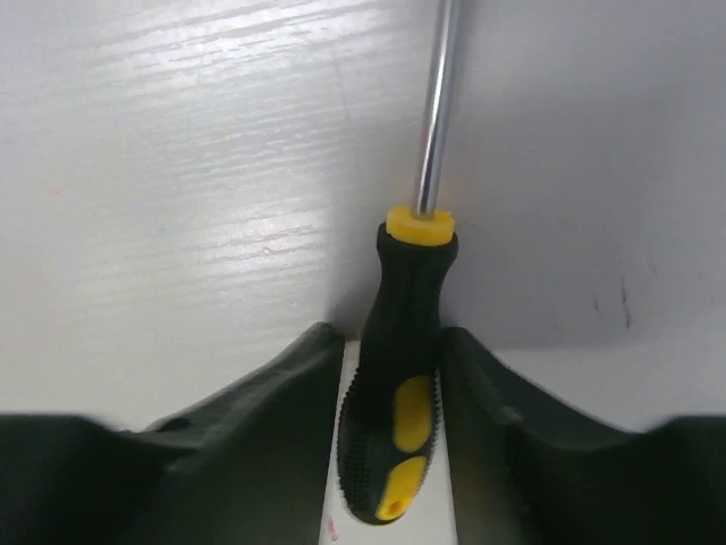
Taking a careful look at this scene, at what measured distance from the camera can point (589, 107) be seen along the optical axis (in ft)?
0.38

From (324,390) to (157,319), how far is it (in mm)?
79

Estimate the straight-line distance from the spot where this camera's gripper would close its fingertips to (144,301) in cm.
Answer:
8.0

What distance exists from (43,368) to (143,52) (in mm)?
123

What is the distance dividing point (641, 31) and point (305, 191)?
90 mm

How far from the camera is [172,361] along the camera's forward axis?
17.4 centimetres

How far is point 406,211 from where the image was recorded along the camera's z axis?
5.10 inches

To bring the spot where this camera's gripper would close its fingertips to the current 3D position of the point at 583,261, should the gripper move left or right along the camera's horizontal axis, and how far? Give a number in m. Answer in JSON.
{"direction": "right", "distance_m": 0.054}

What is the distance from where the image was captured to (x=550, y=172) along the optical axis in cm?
12.3

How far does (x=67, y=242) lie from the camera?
156 mm

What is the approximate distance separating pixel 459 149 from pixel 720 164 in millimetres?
66

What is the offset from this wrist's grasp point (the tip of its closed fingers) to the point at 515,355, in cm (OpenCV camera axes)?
(4.0, 0.9, 0.3)

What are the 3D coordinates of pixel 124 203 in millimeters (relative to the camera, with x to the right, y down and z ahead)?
(-69, -20, 146)

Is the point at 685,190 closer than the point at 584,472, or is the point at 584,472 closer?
the point at 584,472

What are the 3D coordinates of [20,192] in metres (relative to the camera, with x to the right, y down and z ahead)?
(-0.100, -0.023, 0.149)

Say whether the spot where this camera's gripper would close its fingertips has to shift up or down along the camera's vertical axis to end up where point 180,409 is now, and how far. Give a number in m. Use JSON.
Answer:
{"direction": "down", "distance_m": 0.032}

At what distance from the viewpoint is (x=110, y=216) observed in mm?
149

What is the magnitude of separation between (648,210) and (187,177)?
0.13 meters

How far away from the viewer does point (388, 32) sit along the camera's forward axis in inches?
4.48

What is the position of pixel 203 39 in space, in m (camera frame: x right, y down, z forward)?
(-0.038, -0.056, 0.120)

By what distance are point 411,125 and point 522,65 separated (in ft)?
0.10

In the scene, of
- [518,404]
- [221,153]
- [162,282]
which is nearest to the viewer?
[518,404]

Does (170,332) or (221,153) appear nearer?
(221,153)

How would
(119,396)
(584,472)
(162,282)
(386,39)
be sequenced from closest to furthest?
1. (584,472)
2. (386,39)
3. (162,282)
4. (119,396)

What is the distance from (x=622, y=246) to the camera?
130 mm

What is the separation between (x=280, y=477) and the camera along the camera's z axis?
0.07 meters

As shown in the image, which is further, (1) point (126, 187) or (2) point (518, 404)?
(1) point (126, 187)
